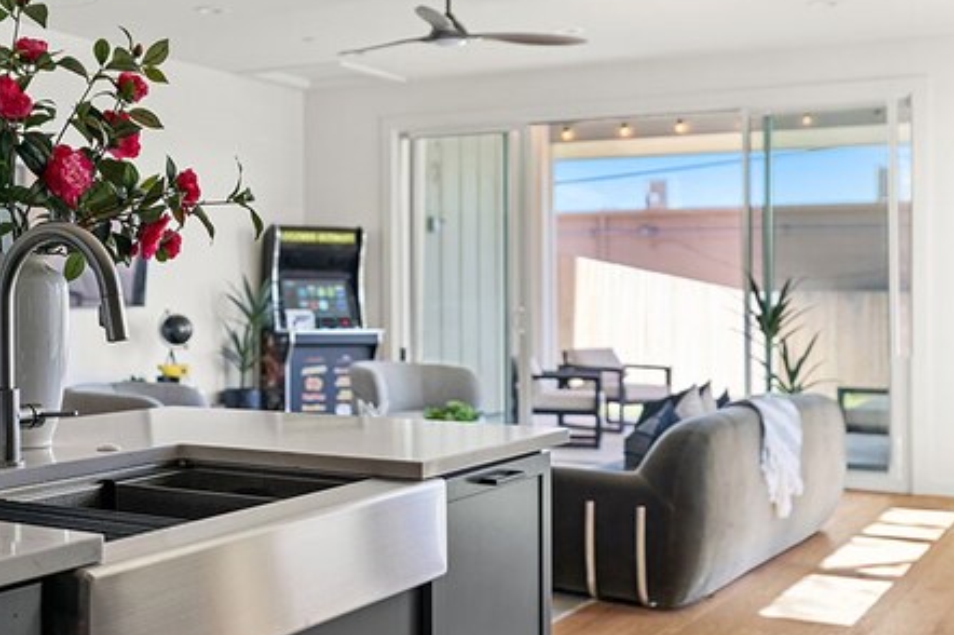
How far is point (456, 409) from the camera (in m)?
5.652
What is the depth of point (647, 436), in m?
5.137
